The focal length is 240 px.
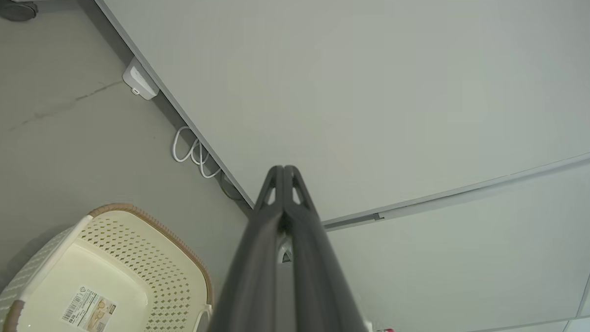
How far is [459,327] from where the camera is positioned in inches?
55.38

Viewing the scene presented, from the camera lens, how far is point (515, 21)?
1.651 feet

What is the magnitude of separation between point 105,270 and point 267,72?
0.551m

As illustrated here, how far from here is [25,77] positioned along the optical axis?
404 mm

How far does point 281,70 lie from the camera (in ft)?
1.967

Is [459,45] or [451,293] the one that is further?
[451,293]

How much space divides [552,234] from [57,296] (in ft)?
4.799

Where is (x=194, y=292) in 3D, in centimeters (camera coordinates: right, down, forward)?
(-20.4, 25.7, 48.6)

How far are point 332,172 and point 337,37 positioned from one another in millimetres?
403

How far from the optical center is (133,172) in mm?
569

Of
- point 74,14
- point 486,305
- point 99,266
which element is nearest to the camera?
point 99,266

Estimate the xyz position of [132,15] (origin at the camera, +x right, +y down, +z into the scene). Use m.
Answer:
(-0.388, -0.359, 0.536)

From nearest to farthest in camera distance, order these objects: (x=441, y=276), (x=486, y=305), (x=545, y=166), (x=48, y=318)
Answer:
(x=48, y=318)
(x=545, y=166)
(x=441, y=276)
(x=486, y=305)

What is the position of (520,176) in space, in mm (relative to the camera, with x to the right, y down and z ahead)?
(709, 33, 750)

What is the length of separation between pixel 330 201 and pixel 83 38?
842 millimetres

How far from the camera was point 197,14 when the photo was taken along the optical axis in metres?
0.530

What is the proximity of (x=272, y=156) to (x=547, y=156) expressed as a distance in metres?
0.836

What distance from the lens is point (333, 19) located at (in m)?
0.525

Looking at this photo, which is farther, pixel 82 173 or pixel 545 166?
pixel 545 166

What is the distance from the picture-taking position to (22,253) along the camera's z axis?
344 mm

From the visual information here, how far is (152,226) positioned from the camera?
413mm

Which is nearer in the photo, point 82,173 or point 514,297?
point 82,173

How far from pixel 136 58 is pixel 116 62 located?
2.13 inches
